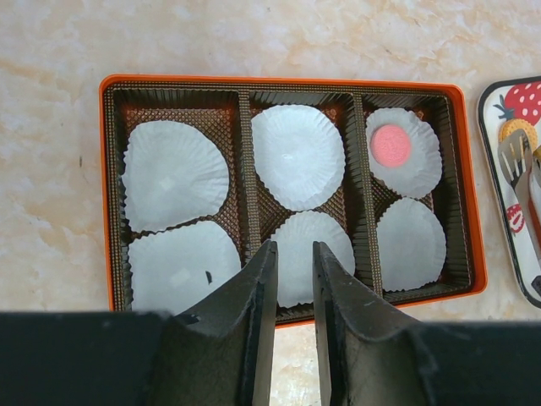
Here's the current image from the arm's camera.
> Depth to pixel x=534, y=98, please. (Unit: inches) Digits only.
16.8
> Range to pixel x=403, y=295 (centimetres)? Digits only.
32.8
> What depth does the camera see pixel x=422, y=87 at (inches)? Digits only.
13.5
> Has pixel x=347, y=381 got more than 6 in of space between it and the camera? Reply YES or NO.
NO.
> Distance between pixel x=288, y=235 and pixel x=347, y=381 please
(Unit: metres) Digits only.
0.261
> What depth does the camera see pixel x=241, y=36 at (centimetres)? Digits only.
35.7
